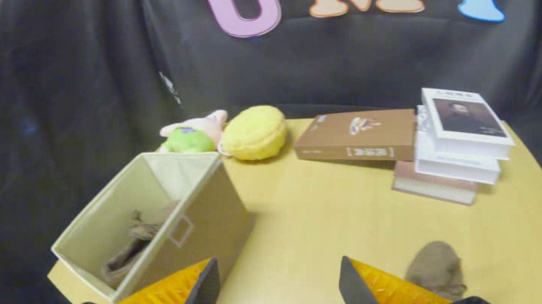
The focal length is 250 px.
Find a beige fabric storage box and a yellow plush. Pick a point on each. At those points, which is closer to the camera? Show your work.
Beige fabric storage box: pixel (204, 232), depth: about 31.2 cm
Yellow plush: pixel (254, 134), depth: about 56.6 cm
Compare the depths: 31.2 < 56.6
Closer to the camera: beige fabric storage box
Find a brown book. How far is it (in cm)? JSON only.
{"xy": [361, 134], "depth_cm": 51.4}
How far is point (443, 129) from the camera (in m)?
0.390
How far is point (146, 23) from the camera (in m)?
0.803
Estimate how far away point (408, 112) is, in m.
0.534
